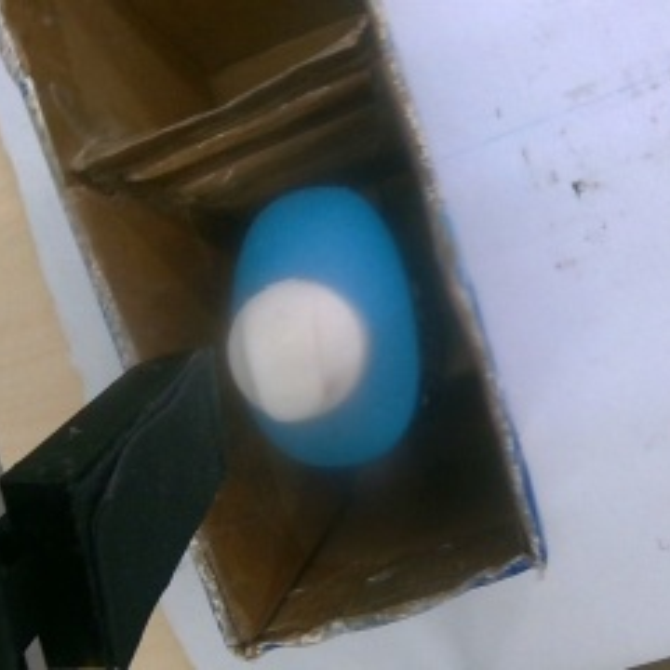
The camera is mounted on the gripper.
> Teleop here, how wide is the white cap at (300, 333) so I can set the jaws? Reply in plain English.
That'd be about 3.1 centimetres.
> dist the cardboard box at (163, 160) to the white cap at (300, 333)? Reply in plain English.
Around 11.0 centimetres, point to point.
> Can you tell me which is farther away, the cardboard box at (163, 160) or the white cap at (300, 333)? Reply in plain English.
The cardboard box sits farther back.
